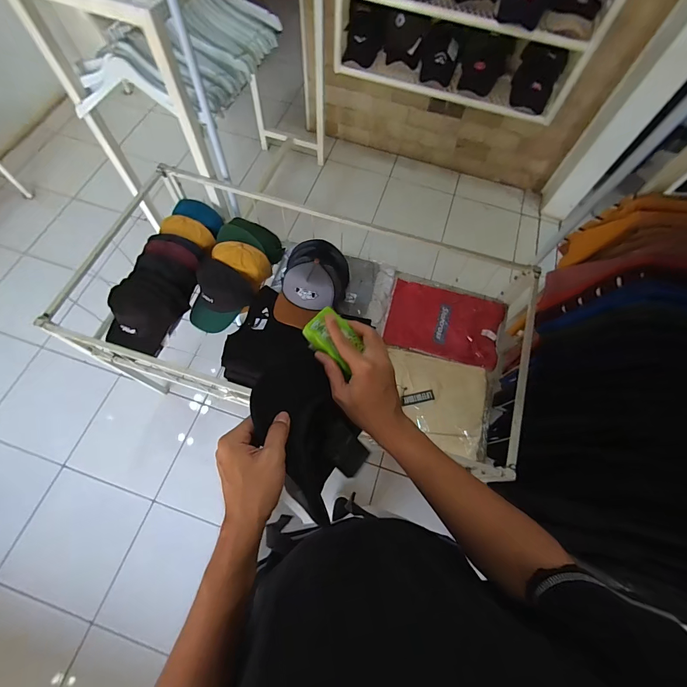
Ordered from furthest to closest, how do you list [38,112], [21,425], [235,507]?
[38,112], [21,425], [235,507]

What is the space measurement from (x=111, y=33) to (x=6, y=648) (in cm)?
194.3

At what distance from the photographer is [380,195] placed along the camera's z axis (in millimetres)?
2035

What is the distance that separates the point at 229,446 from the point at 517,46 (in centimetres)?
185.5

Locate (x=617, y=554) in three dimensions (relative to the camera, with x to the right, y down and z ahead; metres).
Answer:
(0.463, 0.355, 0.577)

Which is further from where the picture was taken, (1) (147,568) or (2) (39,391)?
(2) (39,391)

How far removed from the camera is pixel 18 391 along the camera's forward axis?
1.47 m

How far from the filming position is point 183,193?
3.726ft

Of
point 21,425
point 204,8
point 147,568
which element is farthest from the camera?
point 21,425

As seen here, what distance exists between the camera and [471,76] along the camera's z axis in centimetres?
145.3

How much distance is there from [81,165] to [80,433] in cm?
158.9

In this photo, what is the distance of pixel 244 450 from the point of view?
36.4 centimetres

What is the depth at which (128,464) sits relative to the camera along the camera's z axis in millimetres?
1462

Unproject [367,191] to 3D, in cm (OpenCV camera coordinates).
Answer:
(14.1, -90.4, 203.2)

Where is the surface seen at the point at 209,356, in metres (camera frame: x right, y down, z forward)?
(-0.399, 0.039, 1.017)

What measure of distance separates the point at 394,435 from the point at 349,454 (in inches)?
6.10

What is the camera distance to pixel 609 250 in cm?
89.3

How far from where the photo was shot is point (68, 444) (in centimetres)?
141.4

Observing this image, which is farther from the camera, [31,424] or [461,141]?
[461,141]

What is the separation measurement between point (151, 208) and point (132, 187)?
14.3 centimetres

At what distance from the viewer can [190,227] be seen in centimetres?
110.3

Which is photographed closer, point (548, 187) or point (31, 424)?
point (31, 424)

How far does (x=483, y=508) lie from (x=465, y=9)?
1.66m
